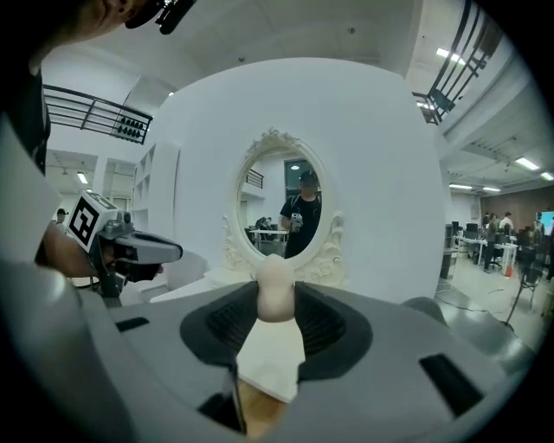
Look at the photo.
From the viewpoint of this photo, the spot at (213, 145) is 32.1 in away.
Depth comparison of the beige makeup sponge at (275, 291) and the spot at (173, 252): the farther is the spot at (173, 252).
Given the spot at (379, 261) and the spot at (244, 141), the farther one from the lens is the spot at (244, 141).
